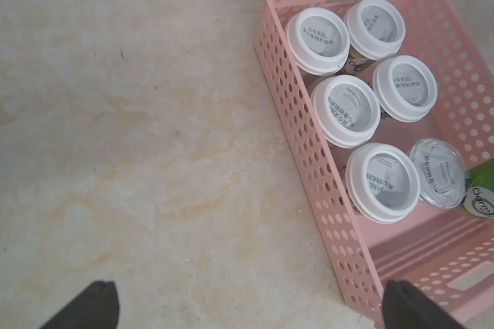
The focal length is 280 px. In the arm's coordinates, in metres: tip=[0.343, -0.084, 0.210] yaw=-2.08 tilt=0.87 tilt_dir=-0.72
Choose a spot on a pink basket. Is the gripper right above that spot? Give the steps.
Pink basket: at (467, 259)
Where the gripper would land: (190, 258)
Offset right in the image ≈ 0.296 m
Offset up in the image ≈ -0.003 m
Image right, in the arm's axes = (cos(yaw), sin(yaw)) = (cos(-2.08), sin(-2.08)) = (-0.487, -0.873)
Image up, in the arm's axes = (-sin(yaw), cos(yaw)) = (0.873, -0.487)
Move = offset right × image right + offset up × image up = 0.296 × (-0.487, -0.873) + (-0.003) × (0.873, -0.487) = (-0.147, -0.257) m
New position = tip + move = (0.343, -0.084) + (-0.147, -0.257) = (0.196, -0.341) m
Distance to move = √((-0.147)² + (-0.257)²) = 0.296 m
Lined up (within 0.02 m)? 0.296 ≥ 0.02, so no
